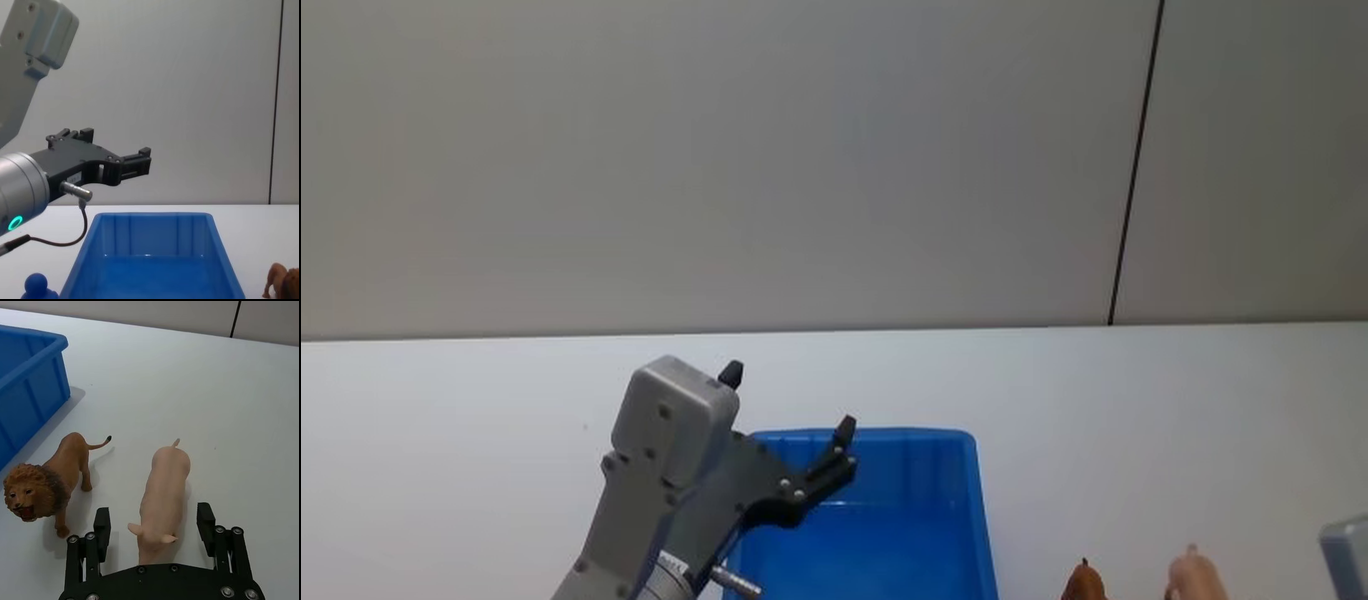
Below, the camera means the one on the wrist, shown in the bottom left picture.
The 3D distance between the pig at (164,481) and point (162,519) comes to 0.025 m.
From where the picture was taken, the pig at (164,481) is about 0.167 m away.
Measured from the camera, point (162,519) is 0.158 m away.
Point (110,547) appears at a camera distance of 0.180 m.
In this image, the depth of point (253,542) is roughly 0.185 m.
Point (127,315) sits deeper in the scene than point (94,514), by 0.277 m.
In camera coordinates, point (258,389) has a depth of 0.327 m.
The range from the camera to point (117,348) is 0.405 m.
